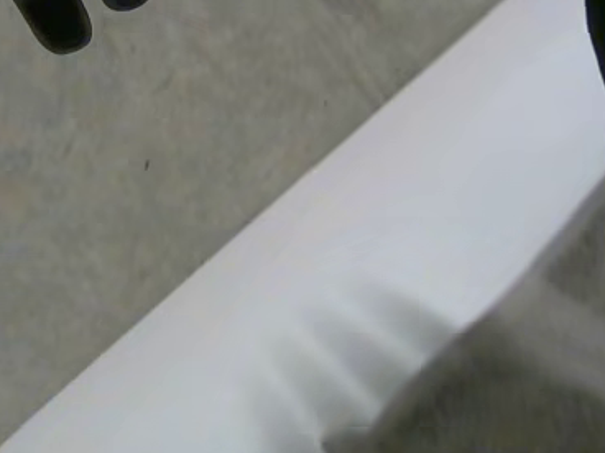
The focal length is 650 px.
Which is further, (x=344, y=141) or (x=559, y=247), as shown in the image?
(x=344, y=141)

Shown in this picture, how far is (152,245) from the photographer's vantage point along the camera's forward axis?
573mm

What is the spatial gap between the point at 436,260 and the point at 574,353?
116mm

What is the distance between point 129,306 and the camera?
22.66 inches

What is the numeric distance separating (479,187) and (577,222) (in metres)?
0.09

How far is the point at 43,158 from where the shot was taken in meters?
0.53

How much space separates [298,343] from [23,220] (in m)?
0.30

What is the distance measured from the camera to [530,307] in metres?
0.25

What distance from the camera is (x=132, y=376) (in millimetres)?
482

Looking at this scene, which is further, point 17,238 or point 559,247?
point 17,238

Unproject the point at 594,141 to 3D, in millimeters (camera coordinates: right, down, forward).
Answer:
(145, -42, 316)

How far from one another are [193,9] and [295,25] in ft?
0.30

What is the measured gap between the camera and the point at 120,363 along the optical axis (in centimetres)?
52.3

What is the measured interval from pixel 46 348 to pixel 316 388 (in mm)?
338

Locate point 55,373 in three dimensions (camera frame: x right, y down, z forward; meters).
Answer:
(-0.213, 0.127, 0.566)

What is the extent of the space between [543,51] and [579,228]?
23.0cm

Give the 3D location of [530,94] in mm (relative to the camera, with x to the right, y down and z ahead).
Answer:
(147, -86, 410)

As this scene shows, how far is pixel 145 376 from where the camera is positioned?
1.524ft

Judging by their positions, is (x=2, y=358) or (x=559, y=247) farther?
(x=2, y=358)

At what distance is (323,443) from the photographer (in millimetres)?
272

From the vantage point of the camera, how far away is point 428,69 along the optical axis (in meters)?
0.61
